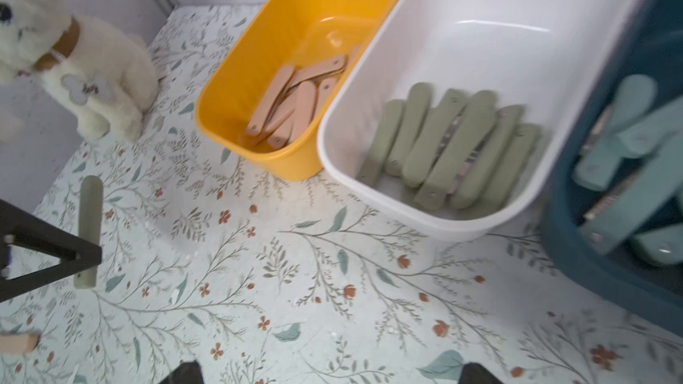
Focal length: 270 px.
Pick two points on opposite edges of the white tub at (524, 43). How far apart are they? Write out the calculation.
Actual size ≈ 17.3 cm
Edge pixels: (381, 29), (571, 130)
Size in the image = √((571 - 381)² + (130 - 29)²) = 215 px
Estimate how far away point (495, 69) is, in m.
0.267
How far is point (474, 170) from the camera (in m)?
0.226
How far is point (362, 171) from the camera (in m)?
0.267
